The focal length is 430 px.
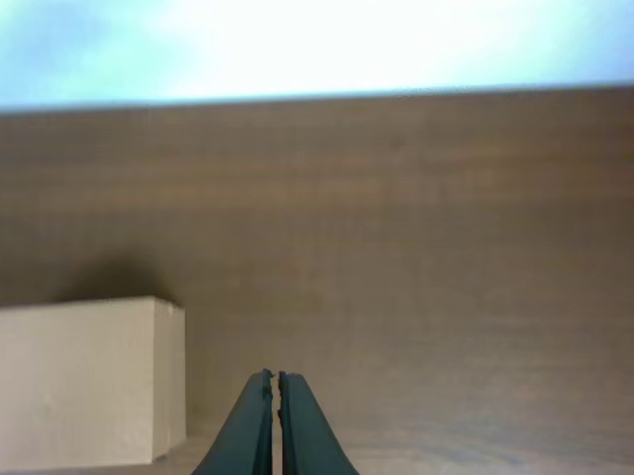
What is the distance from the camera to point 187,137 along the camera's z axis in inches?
21.49

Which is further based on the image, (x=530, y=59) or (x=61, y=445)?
(x=530, y=59)

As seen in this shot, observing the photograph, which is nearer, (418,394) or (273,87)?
(418,394)

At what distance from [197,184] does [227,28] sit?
0.183 m

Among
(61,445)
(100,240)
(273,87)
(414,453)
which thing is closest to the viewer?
(61,445)

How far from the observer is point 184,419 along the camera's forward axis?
43.7 centimetres

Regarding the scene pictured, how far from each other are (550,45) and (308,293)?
37.8 centimetres

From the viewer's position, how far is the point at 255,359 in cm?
46.3

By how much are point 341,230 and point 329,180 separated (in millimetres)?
66

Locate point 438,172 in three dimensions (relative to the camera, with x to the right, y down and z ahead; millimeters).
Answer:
(144, -78, 531)

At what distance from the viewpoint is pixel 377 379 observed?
0.459 metres

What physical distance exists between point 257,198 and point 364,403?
25.9 centimetres

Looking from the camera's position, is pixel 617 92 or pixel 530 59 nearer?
pixel 530 59

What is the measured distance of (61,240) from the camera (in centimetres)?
50.2

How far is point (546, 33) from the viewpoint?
1.543 feet

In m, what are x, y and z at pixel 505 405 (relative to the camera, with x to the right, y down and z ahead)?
(0.189, 0.170, 0.453)

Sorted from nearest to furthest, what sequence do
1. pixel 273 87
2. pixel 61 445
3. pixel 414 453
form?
pixel 61 445
pixel 414 453
pixel 273 87

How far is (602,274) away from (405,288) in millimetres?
213

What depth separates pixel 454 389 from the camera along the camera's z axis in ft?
1.499

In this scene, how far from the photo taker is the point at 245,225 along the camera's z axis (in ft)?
1.673

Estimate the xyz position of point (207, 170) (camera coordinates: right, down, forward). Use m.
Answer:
(-0.138, -0.083, 0.531)

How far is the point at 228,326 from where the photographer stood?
473 mm

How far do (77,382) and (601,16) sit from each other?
0.606 meters
